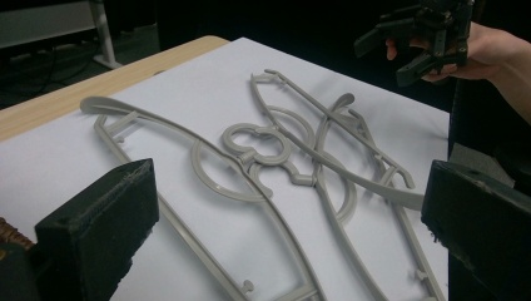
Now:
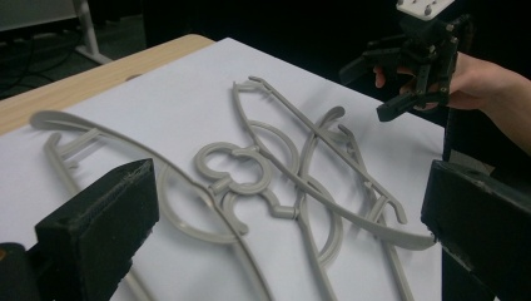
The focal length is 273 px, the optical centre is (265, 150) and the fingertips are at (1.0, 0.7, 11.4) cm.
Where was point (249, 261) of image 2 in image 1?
[277, 216]
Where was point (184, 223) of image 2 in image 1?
[219, 186]
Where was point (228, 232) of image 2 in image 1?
[257, 193]
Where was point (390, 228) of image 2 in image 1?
[399, 191]
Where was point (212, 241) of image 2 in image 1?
[244, 200]
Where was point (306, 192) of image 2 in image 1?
[322, 163]
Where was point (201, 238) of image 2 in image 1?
[234, 197]
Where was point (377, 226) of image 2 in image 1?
[387, 189]
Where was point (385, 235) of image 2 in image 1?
[394, 197]
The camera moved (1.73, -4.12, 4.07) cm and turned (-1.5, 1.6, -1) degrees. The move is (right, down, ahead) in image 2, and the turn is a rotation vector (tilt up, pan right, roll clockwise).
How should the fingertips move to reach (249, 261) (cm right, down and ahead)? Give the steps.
Same point in image 1: (277, 216)
Lens distortion: small
With the camera's turn undone = (277, 216) rotated by (1.5, -1.6, 1) degrees = (268, 209)
Shift in y = 209 - 261 = -52 px
Pixels from centre = 209 - 150 = 59 px
Depth = (focal length × move down - pixels from centre × move ahead) / shift = (273 × (-4.12) - 59 × 4.07) / (-52) = (-1124.76 - 240.13) / (-52) = -1364.89 / (-52) = 26.2 cm
Right of the camera = (x - centre x) × depth / focal length = (249 - 265) × 26.2 / 273 = -1.5 cm
Down from the camera = (y - centre y) × depth / focal length = (261 - 150) × 26.2 / 273 = 10.7 cm
Offset = (right, down, depth) - fingertips = (-1.5, 10.7, 26.2) - (1.0, 0.7, 11.4) = (-2.5, 10.0, 14.8) cm
Would closing now pinch that exact spot? no
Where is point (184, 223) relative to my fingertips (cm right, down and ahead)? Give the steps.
Same point in image 1: (219, 186)
Lens distortion: small
With the camera's turn undone = (219, 186) rotated by (1.5, -1.6, 1) degrees = (211, 178)
Shift in y = 178 - 223 = -45 px
Pixels from centre = 178 - 150 = 28 px
Depth = (focal length × move down - pixels from centre × move ahead) / shift = (273 × (-4.12) - 28 × 4.07) / (-45) = (-1124.76 - 113.96) / (-45) = -1238.72 / (-45) = 27.5 cm
Right of the camera = (x - centre x) × depth / focal length = (184 - 265) × 27.5 / 273 = -8.2 cm
Down from the camera = (y - centre y) × depth / focal length = (223 - 150) × 27.5 / 273 = 7.4 cm
Offset = (right, down, depth) - fingertips = (-8.2, 7.4, 27.5) - (1.0, 0.7, 11.4) = (-9.2, 6.7, 16.1) cm
Would closing now pinch that exact spot? no
